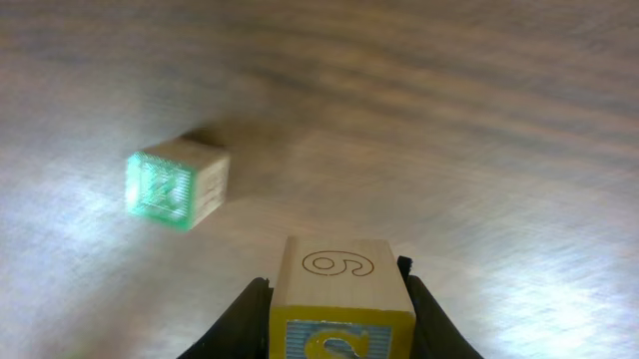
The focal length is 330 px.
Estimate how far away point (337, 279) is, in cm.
7.7
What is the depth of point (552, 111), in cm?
12.9
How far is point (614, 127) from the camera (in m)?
0.127
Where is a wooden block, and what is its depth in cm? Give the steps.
Location: (342, 313)
Endpoints: (273, 298), (408, 298)
Apparent size = 408 - 273 = 135 px
Real size ≈ 3.0 cm
Depth = focal length × real size / apparent size = 330 × 3.0 / 135 = 7.3 cm
